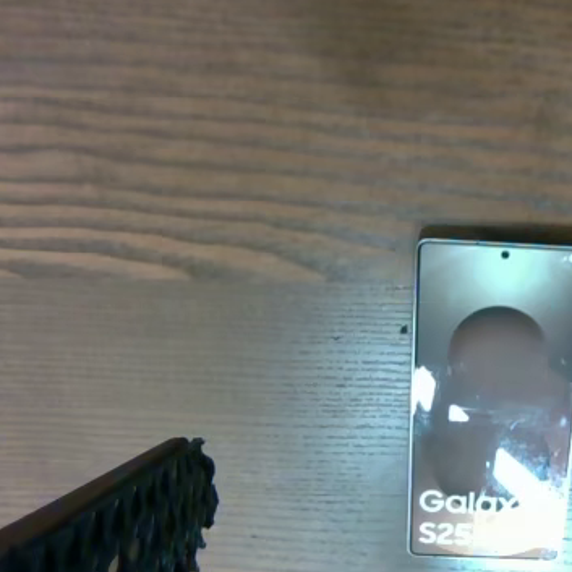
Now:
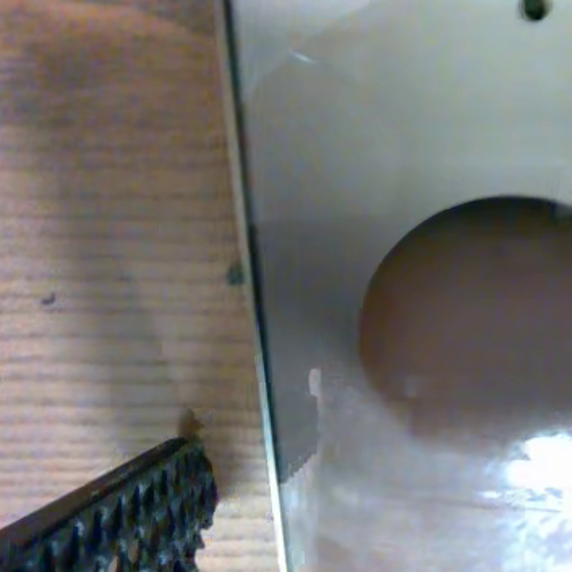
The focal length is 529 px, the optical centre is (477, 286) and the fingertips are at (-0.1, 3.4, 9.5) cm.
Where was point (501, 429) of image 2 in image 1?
[495, 387]
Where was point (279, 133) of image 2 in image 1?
[428, 285]
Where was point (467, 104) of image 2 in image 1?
[485, 280]
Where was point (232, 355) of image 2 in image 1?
[399, 360]
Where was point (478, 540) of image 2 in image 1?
[487, 431]
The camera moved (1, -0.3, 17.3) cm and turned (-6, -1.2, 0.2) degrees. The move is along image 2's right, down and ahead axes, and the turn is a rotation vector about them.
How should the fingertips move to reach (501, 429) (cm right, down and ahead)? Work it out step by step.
In image 1: (495, 387)
Lens distortion: small
Corrected for the turn = (495, 387) rotated by (6, 1.2, -0.2) degrees = (506, 330)
Shift in y = 330 - 429 = -99 px
Pixels from centre = 330 - 286 = 44 px
Depth = (focal length × move down - pixels from centre × move ahead) / shift = (529 × (-0.3) - 44 × 17.3) / (-99) = (-158.7 - 761.2) / (-99) = -919.9 / (-99) = 9.3 cm
Right of the camera = (x - centre x) × depth / focal length = (501 - 477) × 9.3 / 529 = 0.4 cm
Down from the camera = (y - centre y) × depth / focal length = (429 - 286) × 9.3 / 529 = 2.5 cm
From the fingertips = (right, down, depth) - fingertips = (0.4, 2.5, 9.3) - (-0.1, 3.4, 9.5) = (0.5, -0.9, -0.2) cm
Between the fingers? yes
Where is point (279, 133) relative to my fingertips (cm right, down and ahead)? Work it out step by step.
In image 1: (428, 285)
Lens distortion: small
Corrected for the turn = (428, 285) rotated by (6, 1.2, -0.2) degrees = (439, 230)
Shift in x = 439 - 279 = 160 px
Pixels from centre = 439 - 477 = -38 px
Depth = (focal length × move right - pixels from centre × move ahead) / shift = (529 × 1 - (-38) × 17.3) / 160 = (529 - (-657.4)) / 160 = 1186.4 / 160 = 7.4 cm
Right of the camera = (x - centre x) × depth / focal length = (279 - 477) × 7.4 / 529 = -2.8 cm
Down from the camera = (y - centre y) × depth / focal length = (133 - 286) × 7.4 / 529 = -2.1 cm
From the fingertips = (right, down, depth) - fingertips = (-2.8, -2.1, 7.4) - (-0.1, 3.4, 9.5) = (-2.7, -5.5, -2.1) cm
Between the fingers? no
